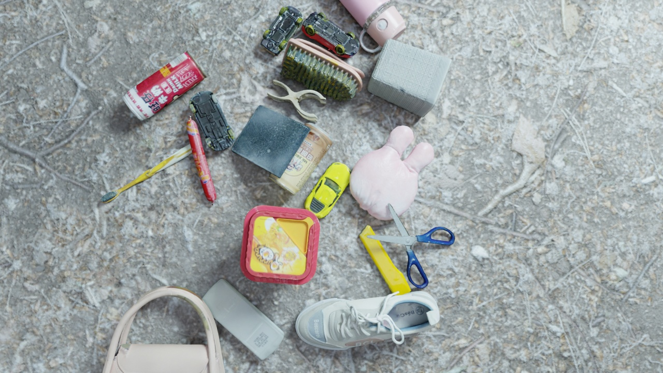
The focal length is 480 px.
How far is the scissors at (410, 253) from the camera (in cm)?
82.0
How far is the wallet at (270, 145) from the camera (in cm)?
79.5
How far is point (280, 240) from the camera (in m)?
0.704
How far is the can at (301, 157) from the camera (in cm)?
80.5
